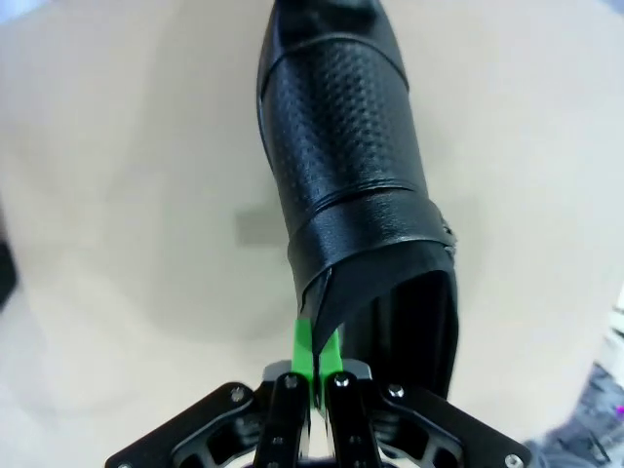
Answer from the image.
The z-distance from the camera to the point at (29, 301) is 9 inches.
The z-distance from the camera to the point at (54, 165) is 8 inches.
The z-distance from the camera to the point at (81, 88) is 7 inches.
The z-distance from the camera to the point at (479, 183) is 10 inches.
